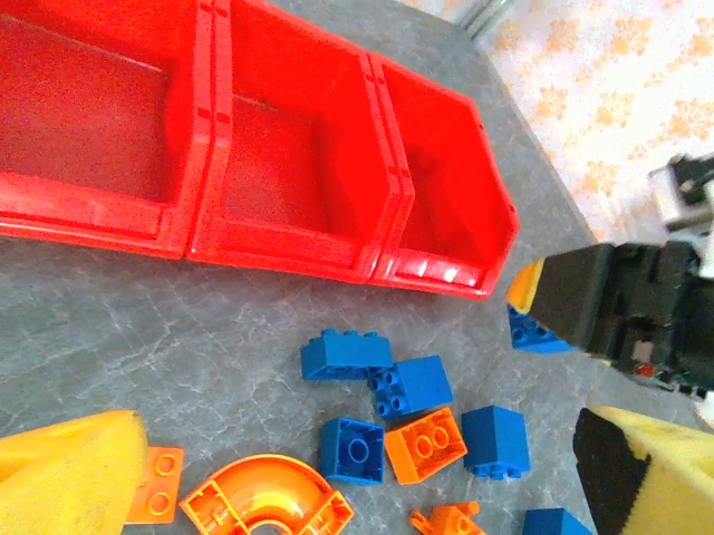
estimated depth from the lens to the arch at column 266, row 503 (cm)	21.7
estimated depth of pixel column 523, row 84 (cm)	70.6
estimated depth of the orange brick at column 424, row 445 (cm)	27.6
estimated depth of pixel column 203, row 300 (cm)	26.1
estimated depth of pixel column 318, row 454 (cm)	25.6
